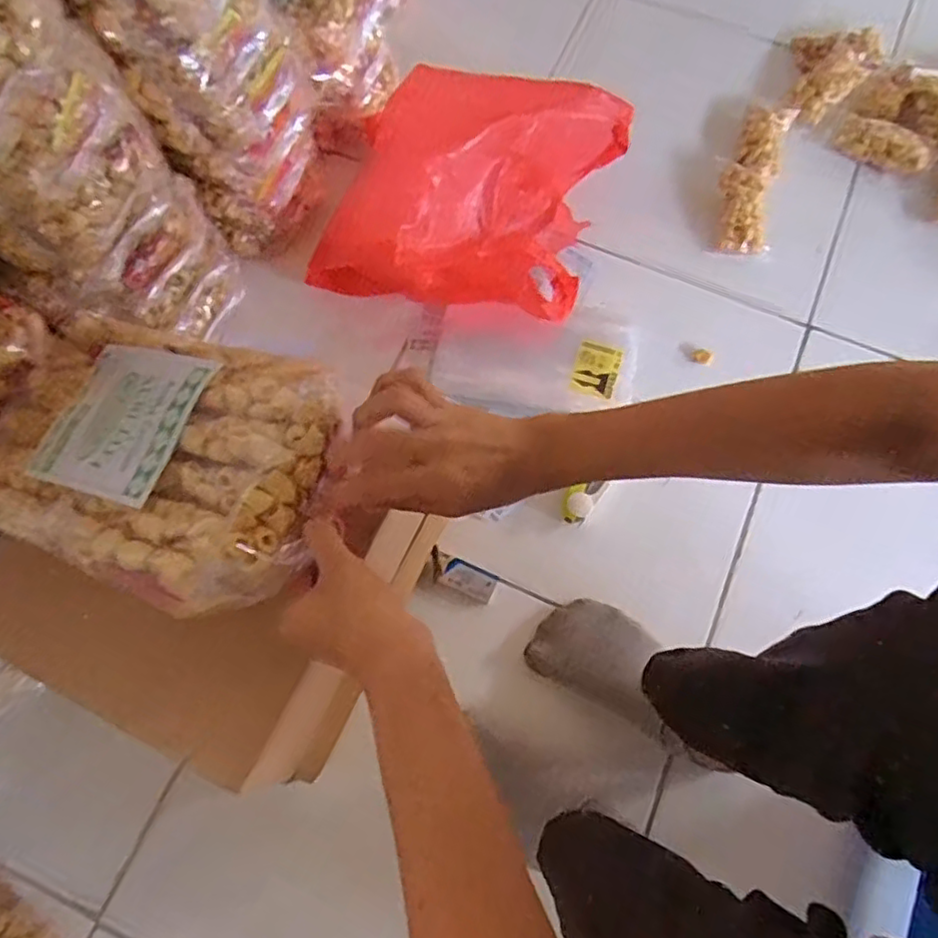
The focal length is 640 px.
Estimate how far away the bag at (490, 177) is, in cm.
69.3
